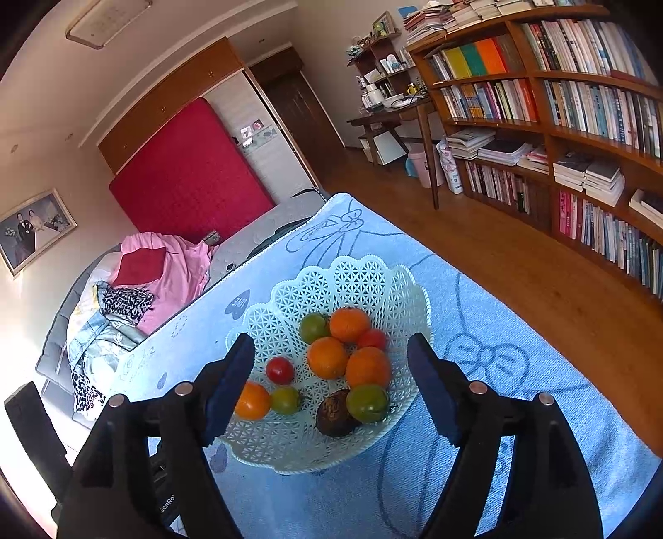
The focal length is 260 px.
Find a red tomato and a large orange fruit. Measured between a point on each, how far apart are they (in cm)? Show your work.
Red tomato: pixel (279, 369), depth ≈ 23.5 cm
Large orange fruit: pixel (325, 356), depth ≈ 21.1 cm
Difference across the image ≈ 5.1 cm
Depth difference = 23.5 - 21.1 = 2.4 cm
Distance = sqrt(difference across the image^2 + depth difference^2) = sqrt(5.1^2 + 2.4^2) = 5.6 cm
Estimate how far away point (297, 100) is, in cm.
444.7
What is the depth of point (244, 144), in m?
2.892
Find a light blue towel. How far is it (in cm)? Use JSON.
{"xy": [413, 470], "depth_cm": 12.8}
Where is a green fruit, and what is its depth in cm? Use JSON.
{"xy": [367, 403], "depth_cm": 14.8}
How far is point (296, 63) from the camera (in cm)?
365.7
